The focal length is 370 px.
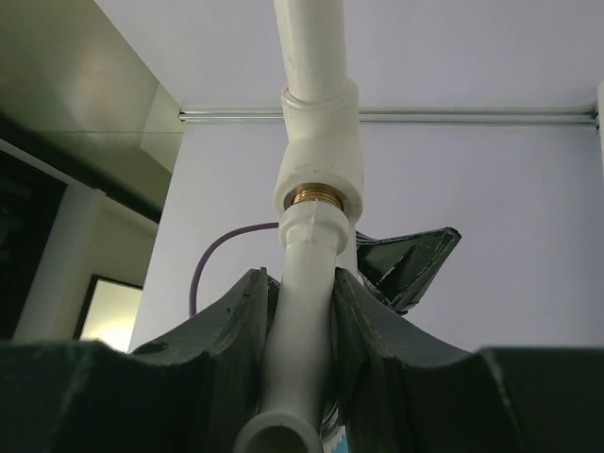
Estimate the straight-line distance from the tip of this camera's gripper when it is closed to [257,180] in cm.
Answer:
74.9

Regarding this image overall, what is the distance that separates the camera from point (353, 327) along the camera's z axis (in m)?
0.09

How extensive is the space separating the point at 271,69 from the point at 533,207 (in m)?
0.61

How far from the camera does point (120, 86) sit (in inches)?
46.28

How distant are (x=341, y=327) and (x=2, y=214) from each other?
1.98 metres

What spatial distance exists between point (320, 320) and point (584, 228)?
0.80 m

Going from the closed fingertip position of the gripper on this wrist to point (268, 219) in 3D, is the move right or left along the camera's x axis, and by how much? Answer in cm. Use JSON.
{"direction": "left", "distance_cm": 7.7}

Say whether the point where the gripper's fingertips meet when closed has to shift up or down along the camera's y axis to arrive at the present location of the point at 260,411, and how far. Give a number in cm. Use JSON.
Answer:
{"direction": "down", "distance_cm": 3.0}

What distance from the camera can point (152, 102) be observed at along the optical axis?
126.1 centimetres

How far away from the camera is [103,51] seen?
102.7cm

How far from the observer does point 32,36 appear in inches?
38.95

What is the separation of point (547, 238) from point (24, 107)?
1687mm

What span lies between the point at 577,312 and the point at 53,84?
154.7cm

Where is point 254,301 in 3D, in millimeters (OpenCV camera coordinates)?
(-14, 20, 103)

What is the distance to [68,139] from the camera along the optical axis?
5.053ft

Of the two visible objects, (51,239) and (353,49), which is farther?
(51,239)

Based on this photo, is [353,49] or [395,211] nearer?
[353,49]

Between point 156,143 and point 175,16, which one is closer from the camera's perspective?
point 175,16

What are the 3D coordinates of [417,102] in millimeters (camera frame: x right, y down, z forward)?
(255, -287, 815)

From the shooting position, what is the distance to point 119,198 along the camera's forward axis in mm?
2021

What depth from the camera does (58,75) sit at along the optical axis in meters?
1.14

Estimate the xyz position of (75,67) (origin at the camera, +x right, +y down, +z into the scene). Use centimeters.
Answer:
(-68.9, -49.6, 110.2)

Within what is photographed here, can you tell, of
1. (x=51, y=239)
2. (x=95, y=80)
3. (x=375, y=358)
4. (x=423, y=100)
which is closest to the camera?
(x=375, y=358)

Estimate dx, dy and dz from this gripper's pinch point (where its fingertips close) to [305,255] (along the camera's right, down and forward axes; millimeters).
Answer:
(2, -9, -13)

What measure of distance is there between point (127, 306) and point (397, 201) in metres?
2.08

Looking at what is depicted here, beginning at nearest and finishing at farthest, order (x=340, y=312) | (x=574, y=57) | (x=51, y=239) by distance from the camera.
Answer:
(x=340, y=312), (x=574, y=57), (x=51, y=239)

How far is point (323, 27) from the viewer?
0.12 meters
